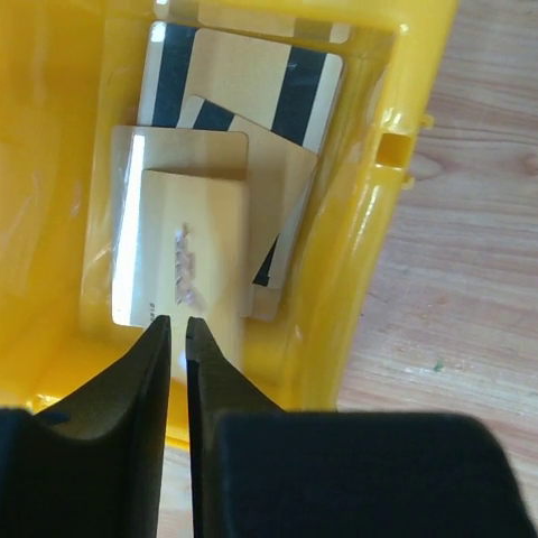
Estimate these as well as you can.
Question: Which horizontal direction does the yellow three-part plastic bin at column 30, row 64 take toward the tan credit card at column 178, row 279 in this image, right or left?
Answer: right

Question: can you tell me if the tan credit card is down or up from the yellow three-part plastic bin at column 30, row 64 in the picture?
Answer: down

